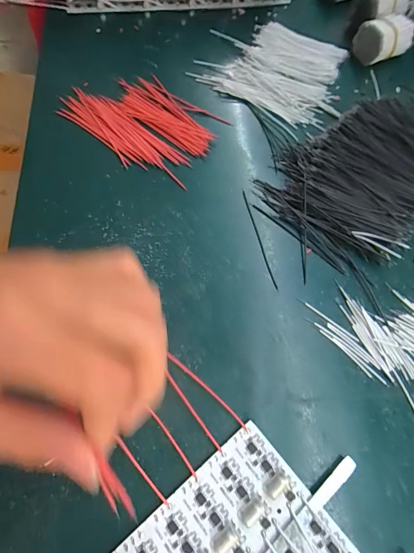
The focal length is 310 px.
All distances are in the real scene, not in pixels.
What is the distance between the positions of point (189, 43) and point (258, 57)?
0.275 feet

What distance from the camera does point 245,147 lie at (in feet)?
0.864

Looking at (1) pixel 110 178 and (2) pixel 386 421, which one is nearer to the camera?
(2) pixel 386 421

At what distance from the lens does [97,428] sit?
0.356 feet

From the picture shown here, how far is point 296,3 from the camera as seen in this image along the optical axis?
14.18 inches

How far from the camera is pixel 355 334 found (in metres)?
0.202

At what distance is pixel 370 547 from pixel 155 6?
475 mm

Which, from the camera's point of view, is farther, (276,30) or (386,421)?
(276,30)

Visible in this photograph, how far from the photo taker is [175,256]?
0.216 meters

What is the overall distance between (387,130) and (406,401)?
20.4 centimetres

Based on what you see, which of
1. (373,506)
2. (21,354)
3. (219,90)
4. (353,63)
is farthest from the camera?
(353,63)

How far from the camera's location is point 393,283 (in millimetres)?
220

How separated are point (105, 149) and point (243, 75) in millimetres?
151

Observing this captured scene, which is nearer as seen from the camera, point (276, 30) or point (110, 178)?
point (110, 178)

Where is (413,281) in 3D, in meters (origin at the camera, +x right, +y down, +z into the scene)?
(0.144, 0.004, 0.220)

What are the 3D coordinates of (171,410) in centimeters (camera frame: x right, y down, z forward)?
(-2.0, 7.6, 17.4)

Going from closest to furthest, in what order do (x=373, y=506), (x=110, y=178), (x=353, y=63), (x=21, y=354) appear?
(x=21, y=354)
(x=373, y=506)
(x=110, y=178)
(x=353, y=63)

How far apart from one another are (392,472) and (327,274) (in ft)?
0.400

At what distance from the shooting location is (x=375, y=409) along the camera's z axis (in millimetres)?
184

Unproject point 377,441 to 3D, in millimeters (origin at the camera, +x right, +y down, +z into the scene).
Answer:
(97, 95, 177)

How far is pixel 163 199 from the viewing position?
0.770 feet

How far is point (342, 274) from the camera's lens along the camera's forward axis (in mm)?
220

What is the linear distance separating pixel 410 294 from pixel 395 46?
248 millimetres
